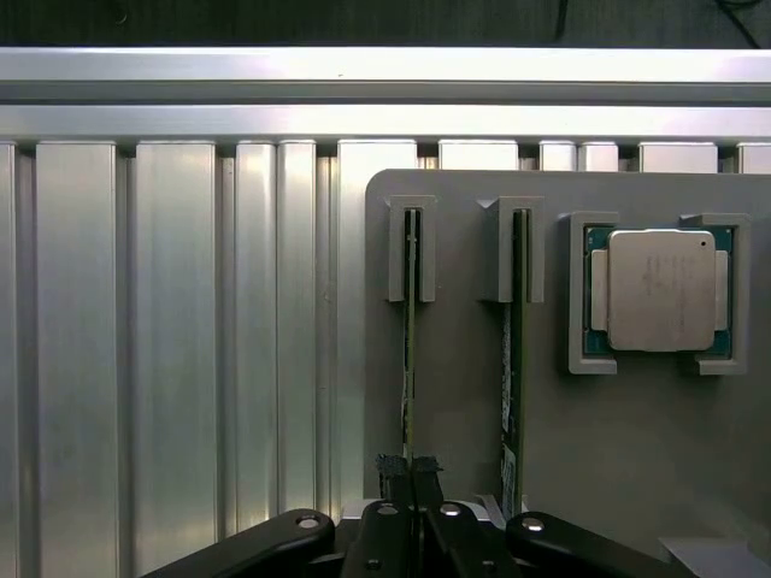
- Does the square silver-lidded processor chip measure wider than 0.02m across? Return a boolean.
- true
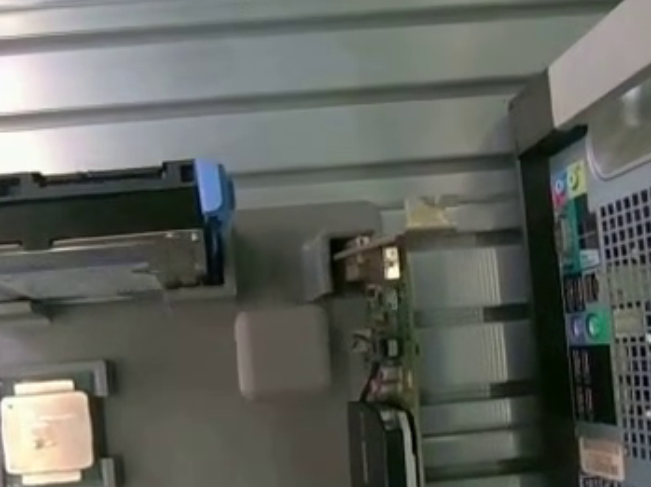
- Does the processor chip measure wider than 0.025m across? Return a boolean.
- true
